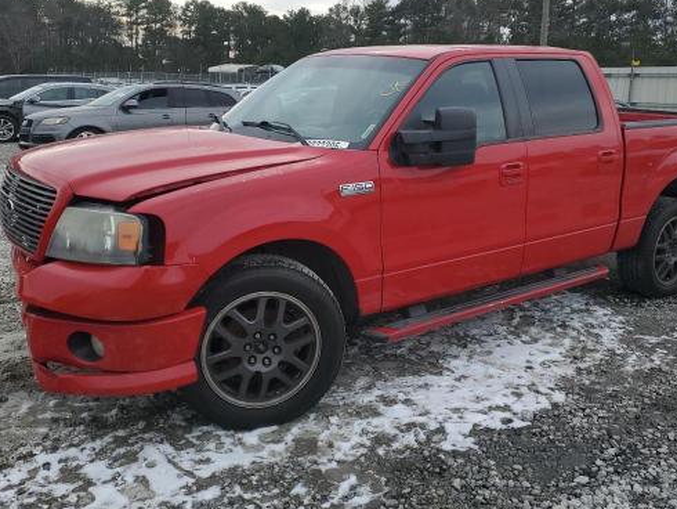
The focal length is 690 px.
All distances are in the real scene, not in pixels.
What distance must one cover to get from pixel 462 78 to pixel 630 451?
225 cm

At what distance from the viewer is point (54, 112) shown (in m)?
13.4

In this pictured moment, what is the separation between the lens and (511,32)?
6450 cm

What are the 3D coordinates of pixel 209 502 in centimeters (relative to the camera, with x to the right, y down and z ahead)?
(-51, 99, 285)

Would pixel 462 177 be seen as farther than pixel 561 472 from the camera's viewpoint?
Yes

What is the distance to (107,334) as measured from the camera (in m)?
2.98

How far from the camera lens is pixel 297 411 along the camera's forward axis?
3.43 m

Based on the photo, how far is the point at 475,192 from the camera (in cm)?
395

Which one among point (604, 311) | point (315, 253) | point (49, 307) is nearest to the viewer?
point (49, 307)

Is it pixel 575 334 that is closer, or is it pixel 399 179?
pixel 399 179

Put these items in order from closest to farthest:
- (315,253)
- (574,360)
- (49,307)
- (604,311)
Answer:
(49,307) → (315,253) → (574,360) → (604,311)

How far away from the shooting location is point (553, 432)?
338cm

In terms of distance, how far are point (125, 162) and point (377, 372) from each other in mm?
1824

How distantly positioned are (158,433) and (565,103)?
10.8 feet

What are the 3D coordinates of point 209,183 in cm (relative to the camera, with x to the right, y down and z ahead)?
(-58, -32, 314)

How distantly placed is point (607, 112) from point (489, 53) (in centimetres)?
113

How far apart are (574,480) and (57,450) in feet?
7.54

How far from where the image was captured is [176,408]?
358 centimetres

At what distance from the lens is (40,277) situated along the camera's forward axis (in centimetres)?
305

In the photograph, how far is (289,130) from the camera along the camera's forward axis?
3929 mm

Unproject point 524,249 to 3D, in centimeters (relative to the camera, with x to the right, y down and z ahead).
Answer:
(118, -3, 433)

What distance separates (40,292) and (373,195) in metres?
1.61

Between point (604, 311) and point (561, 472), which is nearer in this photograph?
point (561, 472)
